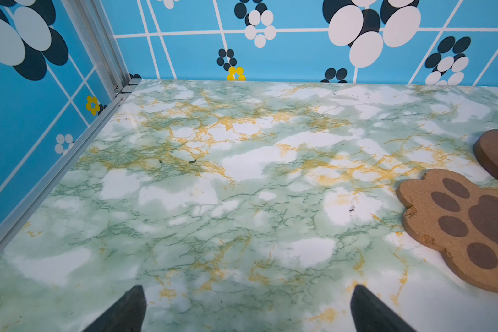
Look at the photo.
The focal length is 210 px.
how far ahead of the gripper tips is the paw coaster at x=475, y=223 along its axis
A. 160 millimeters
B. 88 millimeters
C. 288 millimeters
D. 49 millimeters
B
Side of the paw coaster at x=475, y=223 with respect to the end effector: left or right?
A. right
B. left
A
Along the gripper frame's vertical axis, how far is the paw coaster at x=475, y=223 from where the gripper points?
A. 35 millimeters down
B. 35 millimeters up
A
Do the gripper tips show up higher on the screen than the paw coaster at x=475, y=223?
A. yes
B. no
B
